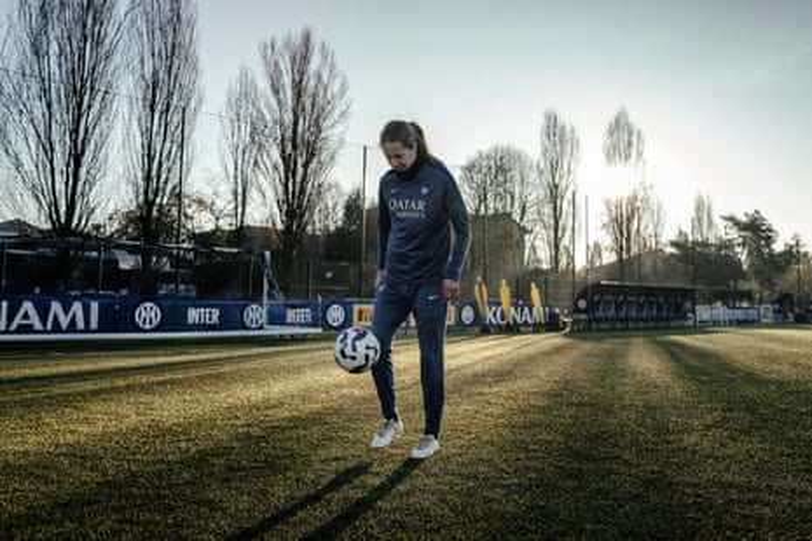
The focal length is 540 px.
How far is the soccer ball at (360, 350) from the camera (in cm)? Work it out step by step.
Edges: (333, 349), (381, 349)
Physical size ≈ 29.3 cm
Size in pixels = 381 - 333 = 48 px
Distance from the camera = focal length × physical size / size in pixels = 540 × 29.3 / 48 = 329.6 cm
